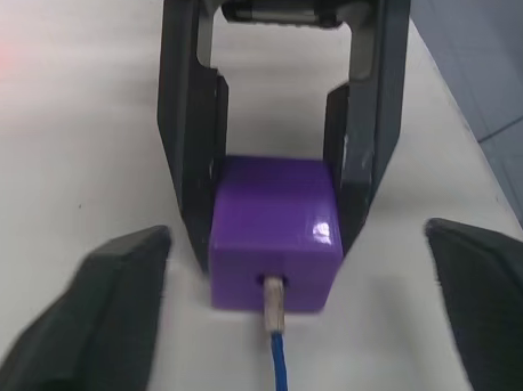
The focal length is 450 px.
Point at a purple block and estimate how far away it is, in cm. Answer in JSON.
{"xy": [275, 214], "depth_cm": 10.2}
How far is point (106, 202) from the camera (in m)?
0.14
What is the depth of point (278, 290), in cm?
10.3
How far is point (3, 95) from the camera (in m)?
0.16
